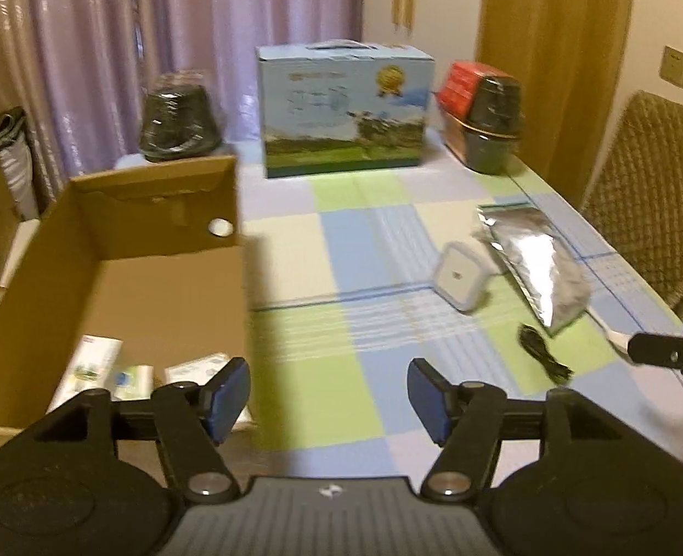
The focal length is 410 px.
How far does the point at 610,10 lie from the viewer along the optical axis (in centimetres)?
71.1

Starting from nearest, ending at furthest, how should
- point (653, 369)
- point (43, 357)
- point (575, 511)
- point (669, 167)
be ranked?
point (575, 511)
point (43, 357)
point (653, 369)
point (669, 167)

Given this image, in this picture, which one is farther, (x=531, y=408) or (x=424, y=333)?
(x=424, y=333)

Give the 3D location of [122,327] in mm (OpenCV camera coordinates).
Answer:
(-241, 56, 405)

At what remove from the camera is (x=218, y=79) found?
53.90 inches

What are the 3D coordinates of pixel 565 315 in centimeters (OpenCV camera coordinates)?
(25.9, 4.4, 42.3)

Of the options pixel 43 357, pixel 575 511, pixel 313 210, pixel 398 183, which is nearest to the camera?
pixel 575 511

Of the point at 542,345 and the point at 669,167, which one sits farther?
the point at 669,167

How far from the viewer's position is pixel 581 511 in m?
0.048

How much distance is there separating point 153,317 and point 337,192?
1.113 ft

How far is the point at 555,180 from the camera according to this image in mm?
1040

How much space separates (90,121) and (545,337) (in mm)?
1654

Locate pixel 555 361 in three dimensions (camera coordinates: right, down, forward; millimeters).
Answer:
(223, 88, 379)

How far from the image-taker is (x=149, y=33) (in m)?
1.131

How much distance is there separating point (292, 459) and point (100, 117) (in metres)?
1.562

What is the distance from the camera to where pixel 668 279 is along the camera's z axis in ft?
2.482

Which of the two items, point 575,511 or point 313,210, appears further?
point 313,210

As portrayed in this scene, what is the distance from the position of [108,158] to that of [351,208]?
1.339 m

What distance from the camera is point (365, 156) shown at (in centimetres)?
66.3

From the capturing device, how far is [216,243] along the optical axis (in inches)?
19.86

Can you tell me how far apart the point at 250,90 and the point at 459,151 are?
1016 mm

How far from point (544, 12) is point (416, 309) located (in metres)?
0.772

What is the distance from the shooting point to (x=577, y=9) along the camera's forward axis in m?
0.700
